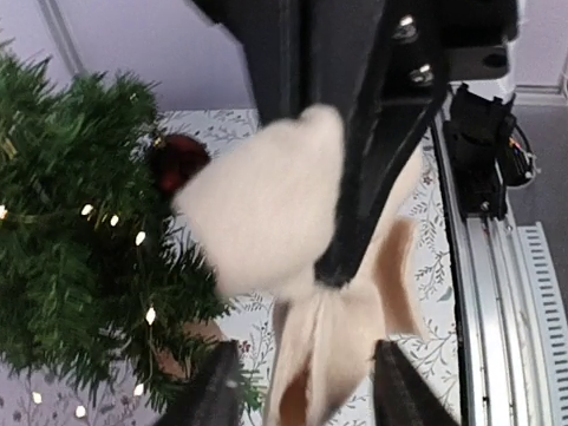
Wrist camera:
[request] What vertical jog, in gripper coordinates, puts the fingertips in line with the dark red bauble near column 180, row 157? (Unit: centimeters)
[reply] Go 2.0cm down.
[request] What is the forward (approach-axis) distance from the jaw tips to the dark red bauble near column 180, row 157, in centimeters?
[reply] The dark red bauble near column 180, row 157 is 16.0cm ahead.
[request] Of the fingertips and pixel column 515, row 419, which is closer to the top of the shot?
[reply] The fingertips are nearer the top of the shot than pixel column 515, row 419.
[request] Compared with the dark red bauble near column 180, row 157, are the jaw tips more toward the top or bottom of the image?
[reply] The jaw tips are nearer the bottom of the image than the dark red bauble near column 180, row 157.
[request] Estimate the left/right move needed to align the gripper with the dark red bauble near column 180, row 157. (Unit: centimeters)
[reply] Estimate: 8.1cm to the left.
